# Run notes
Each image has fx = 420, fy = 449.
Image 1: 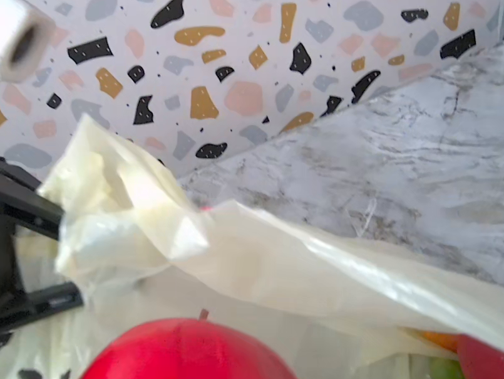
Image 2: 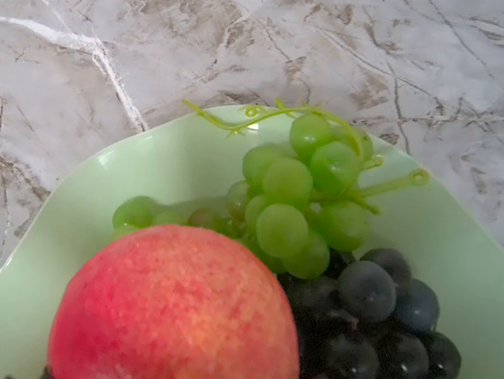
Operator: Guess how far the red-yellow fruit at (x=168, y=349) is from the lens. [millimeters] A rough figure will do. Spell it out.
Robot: Eighty-three millimetres
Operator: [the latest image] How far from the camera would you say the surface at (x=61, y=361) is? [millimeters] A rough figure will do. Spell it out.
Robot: Eighty-seven millimetres
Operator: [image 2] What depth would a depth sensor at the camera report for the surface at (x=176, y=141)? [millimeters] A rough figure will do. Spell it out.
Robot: One hundred ninety-three millimetres
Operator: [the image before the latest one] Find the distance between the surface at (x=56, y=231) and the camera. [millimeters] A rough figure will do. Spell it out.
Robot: One hundred sixty millimetres
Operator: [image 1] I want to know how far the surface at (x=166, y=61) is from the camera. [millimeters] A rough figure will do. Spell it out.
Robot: Five hundred thirty-four millimetres
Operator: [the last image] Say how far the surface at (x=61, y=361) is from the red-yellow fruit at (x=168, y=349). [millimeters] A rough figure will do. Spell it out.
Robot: Twenty-five millimetres
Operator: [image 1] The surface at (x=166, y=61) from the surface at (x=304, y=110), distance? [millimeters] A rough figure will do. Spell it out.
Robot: Two hundred twenty-three millimetres
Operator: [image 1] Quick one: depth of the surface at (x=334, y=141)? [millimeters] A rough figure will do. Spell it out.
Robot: Five hundred forty-four millimetres
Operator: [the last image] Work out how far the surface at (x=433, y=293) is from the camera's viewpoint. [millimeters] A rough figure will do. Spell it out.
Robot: One hundred seventy-six millimetres
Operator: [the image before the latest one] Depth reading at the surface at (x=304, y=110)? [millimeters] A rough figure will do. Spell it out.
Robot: Six hundred forty-six millimetres
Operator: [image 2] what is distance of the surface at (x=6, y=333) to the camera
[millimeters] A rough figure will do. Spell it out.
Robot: One hundred fifty-nine millimetres
